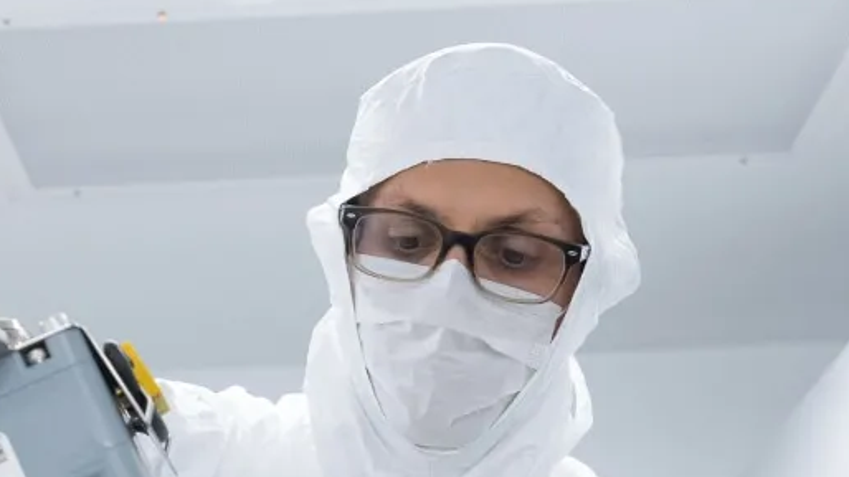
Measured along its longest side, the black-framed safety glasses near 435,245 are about 0.15 m.
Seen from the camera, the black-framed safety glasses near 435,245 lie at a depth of 1.49 m.
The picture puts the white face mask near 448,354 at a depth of 1.48 m.
